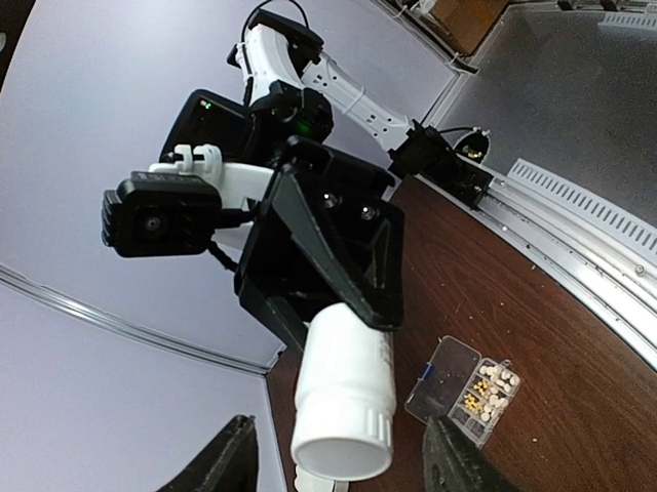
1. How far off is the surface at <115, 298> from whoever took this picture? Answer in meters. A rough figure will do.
Maybe 0.80 m.
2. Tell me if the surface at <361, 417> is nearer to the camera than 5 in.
yes
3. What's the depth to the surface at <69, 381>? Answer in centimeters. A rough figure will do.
Depth: 60 cm.
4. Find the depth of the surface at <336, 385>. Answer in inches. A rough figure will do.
About 4 in from the camera.
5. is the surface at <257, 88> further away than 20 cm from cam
yes
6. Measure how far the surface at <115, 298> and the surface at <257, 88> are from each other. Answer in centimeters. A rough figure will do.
Estimated: 75 cm.
